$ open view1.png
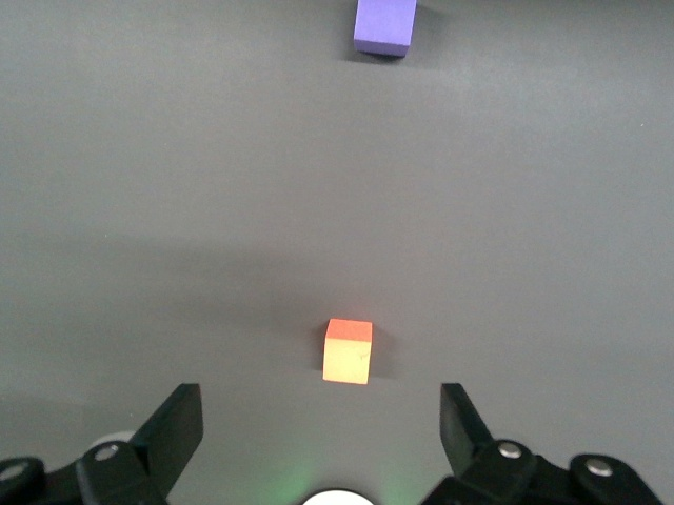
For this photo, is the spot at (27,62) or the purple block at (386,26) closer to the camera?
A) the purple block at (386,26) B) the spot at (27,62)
A

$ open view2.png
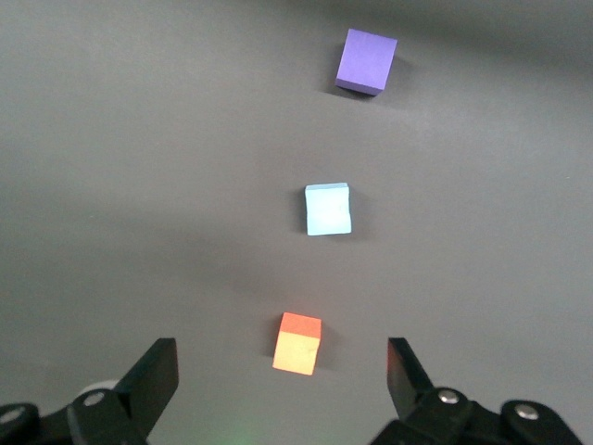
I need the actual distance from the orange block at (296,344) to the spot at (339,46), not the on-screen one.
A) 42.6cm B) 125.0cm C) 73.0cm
A

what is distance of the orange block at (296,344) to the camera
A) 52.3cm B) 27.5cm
A

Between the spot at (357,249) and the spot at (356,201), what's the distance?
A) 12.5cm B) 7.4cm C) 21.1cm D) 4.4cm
B

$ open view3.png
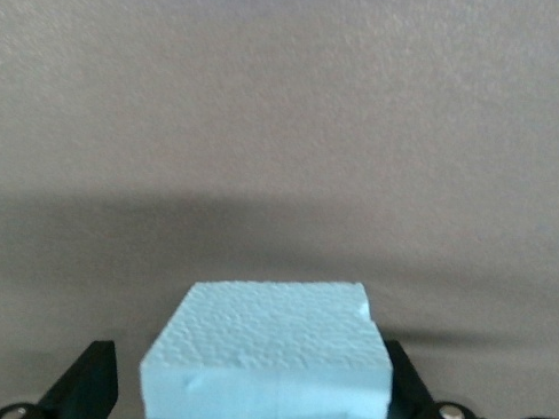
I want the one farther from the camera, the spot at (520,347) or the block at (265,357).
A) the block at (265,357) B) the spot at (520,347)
B

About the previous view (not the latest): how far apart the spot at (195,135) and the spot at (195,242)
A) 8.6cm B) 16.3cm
B

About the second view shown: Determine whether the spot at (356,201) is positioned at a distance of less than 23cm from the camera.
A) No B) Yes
A

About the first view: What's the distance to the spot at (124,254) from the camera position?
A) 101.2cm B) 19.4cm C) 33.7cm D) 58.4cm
D

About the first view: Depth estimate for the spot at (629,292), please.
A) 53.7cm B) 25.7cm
A

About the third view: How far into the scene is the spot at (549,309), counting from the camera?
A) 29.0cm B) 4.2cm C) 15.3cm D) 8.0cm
C

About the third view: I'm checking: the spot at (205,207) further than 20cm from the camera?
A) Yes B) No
B

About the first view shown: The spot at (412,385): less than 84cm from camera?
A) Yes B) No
A

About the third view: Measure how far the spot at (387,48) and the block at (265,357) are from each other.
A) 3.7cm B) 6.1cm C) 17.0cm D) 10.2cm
D

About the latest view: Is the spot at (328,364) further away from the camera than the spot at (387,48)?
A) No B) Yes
A

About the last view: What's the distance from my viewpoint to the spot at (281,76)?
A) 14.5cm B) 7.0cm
A

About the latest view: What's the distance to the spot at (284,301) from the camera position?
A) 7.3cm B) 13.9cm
B

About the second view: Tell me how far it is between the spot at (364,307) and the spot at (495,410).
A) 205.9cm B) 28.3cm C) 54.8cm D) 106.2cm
B

